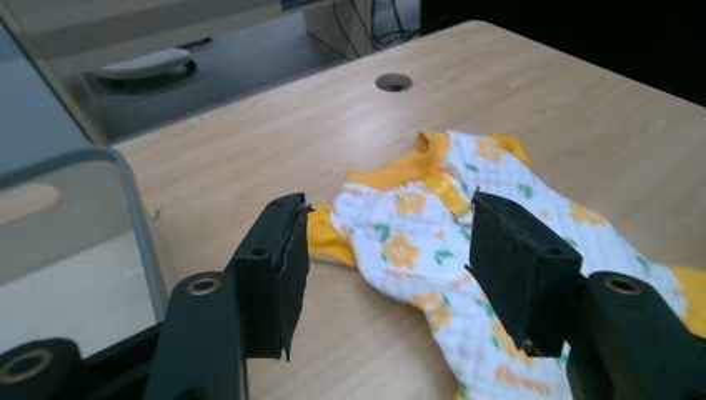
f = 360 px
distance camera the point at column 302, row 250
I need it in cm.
9.0 centimetres.
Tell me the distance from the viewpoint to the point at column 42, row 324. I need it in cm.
26.3 centimetres.
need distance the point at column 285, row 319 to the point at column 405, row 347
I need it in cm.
18.9 centimetres.
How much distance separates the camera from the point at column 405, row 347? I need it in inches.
9.6 inches.
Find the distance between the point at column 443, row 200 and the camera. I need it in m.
0.306 metres.
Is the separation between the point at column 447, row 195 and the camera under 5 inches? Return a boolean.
False
